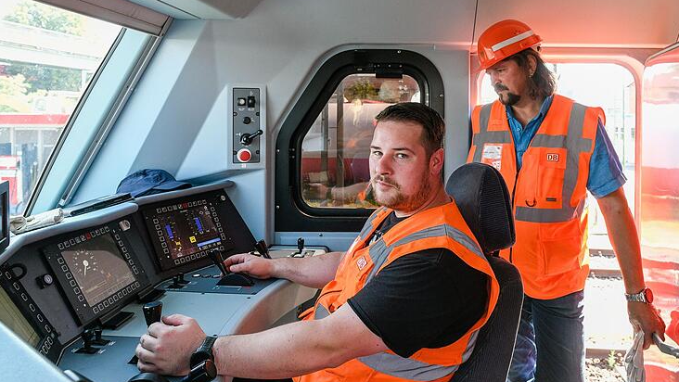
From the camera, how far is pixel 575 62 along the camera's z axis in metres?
3.09

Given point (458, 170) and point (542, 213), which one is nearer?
point (458, 170)

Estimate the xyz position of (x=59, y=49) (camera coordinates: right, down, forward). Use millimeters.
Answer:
(-1183, -598, 2534)

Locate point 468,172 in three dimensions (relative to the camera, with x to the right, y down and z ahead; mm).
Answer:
(358, -50, 1658)

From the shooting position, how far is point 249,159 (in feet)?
10.1

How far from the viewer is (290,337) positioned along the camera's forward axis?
141cm

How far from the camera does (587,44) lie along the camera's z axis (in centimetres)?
297

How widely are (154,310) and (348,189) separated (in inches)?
72.5

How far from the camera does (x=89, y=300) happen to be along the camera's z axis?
6.02 feet

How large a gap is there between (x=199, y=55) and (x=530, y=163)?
5.46 feet

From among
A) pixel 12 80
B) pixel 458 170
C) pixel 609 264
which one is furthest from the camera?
pixel 609 264

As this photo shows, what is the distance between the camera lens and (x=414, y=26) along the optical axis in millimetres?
2982

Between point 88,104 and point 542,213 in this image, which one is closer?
point 542,213

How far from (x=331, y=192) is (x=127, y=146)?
1.08 metres

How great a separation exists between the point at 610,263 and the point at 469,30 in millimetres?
2050

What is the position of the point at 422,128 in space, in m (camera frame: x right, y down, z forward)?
(0.23, -0.17, 1.65)

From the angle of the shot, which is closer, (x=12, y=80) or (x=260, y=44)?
(x=12, y=80)

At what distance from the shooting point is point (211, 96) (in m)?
3.06

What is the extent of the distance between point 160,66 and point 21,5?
2.66ft

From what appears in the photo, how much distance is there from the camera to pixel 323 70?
10.2ft

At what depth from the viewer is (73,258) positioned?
185cm

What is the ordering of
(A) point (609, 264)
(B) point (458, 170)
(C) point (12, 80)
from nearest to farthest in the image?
(B) point (458, 170), (C) point (12, 80), (A) point (609, 264)

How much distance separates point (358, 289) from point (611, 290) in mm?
3013
